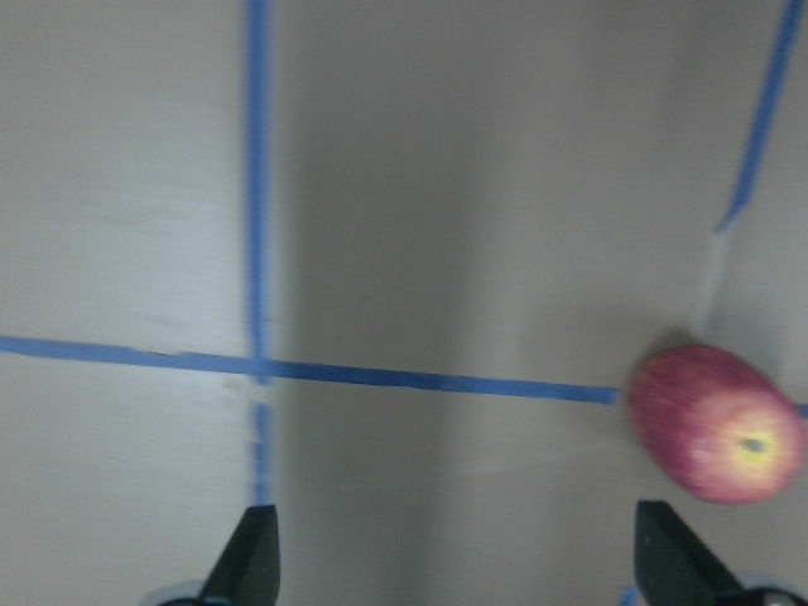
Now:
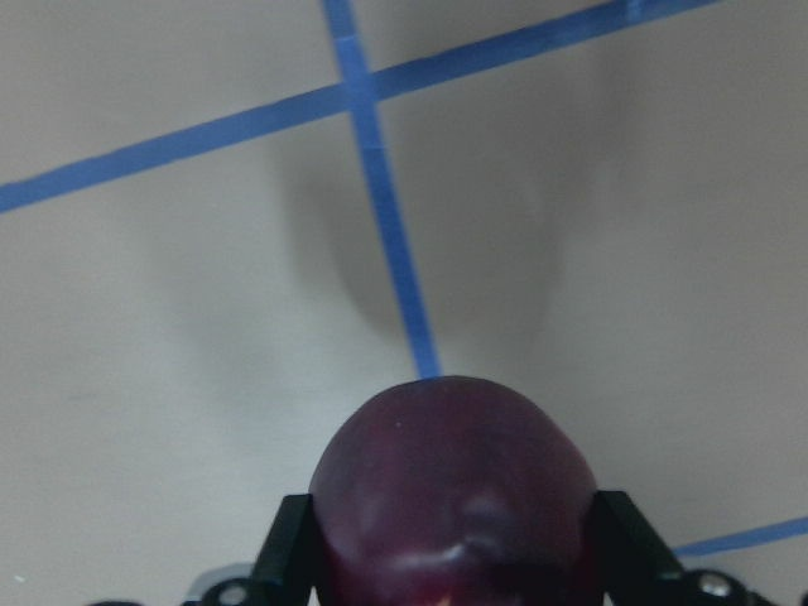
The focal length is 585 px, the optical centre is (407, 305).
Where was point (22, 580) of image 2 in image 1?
out of view
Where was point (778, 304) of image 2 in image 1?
[53, 121]
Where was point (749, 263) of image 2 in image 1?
[27, 70]
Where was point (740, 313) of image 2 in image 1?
[18, 116]
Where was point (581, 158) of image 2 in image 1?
out of view
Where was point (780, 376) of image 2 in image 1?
[55, 192]
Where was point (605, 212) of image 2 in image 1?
out of view
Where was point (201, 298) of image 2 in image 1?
out of view
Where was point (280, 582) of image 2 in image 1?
on the gripper
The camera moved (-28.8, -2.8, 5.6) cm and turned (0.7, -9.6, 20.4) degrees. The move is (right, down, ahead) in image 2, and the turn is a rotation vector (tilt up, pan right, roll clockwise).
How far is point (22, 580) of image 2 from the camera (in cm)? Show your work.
Match in image 1: out of view, so can't triangulate
Depth by eye ~ 27.5 cm
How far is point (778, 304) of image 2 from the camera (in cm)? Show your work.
Match in image 1: (53, 121)
Lens distortion: small
With the camera's turn undone = (53, 121) rotated by (-0.7, 9.6, -20.4) degrees = (139, 251)
Parallax in x = 139 - 778 = -639 px
Pixels from centre = 139 - 407 = -268 px
Depth = (focal length * move right - pixels from centre * move ahead) / parallax = (585 * (-28.8) - (-268) * 5.6) / (-639) = (-16848 - (-1500.8)) / (-639) = -15347.2 / (-639) = 24.0 cm
